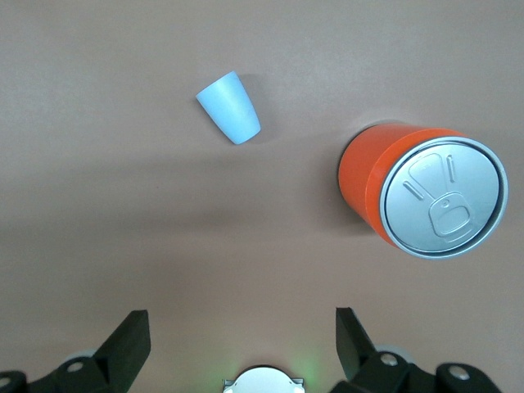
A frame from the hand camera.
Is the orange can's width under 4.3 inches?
No.
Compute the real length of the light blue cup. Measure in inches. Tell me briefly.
It's about 4.2 inches long.
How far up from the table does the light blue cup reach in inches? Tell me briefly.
It stands 2.7 inches high.
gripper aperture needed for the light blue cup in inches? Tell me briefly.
The light blue cup: about 2.7 inches.
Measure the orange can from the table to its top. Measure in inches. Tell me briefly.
Its top is 7.6 inches up.
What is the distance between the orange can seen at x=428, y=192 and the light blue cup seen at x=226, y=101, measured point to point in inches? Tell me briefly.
About 12.7 inches.
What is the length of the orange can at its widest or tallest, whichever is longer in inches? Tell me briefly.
It's about 9.7 inches long.
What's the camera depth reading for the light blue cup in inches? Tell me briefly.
Around 19.7 inches.
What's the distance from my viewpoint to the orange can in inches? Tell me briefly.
It's 15.9 inches away.
